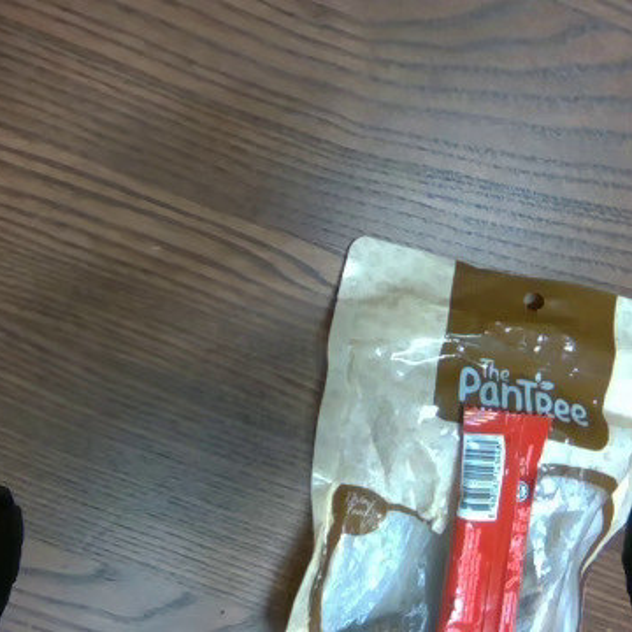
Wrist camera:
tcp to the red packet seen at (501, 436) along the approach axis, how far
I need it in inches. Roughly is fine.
Measured along the approach axis, the fingertips are short of the red packet seen at (501, 436) by 4 in.

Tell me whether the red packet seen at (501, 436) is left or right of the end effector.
Relative to the gripper, the red packet seen at (501, 436) is on the right.

